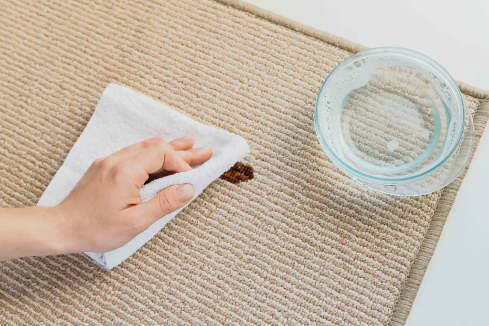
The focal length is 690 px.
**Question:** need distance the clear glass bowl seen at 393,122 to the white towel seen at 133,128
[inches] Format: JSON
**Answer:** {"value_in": 11.1}

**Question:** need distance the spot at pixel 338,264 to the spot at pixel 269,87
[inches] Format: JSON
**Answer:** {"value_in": 8.2}

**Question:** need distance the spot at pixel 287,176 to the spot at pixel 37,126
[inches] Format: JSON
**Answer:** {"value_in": 11.4}

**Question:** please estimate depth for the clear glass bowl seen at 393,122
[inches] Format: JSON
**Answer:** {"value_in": 29.1}

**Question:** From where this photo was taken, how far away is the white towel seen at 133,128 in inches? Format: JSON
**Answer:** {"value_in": 29.4}

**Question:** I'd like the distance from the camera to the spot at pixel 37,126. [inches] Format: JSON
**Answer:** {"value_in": 30.8}

